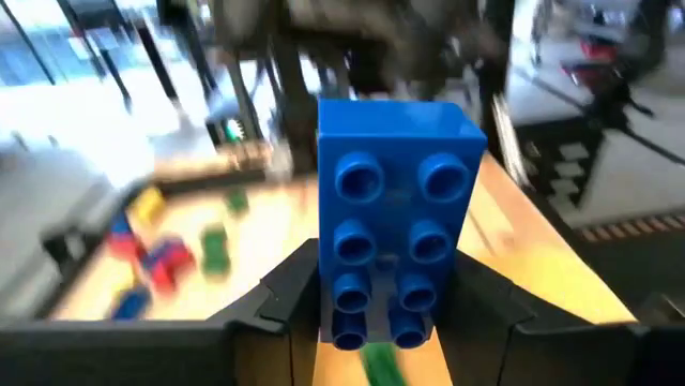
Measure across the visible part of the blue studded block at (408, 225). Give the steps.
True size ≈ 3.1 cm
Edges: (319, 225), (461, 225)
Apparent size = 461 - 319 = 142 px
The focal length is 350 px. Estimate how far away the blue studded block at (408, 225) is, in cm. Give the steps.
Depth = focal length · true size / apparent size = 350 · 3.1 / 142 = 7.6 cm
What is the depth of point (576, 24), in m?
2.890
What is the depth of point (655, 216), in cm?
133.3
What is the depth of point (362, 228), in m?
0.074
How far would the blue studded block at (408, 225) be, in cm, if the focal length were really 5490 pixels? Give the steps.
Depth = focal length · true size / apparent size = 5490 · 3.1 / 142 = 119.9 cm
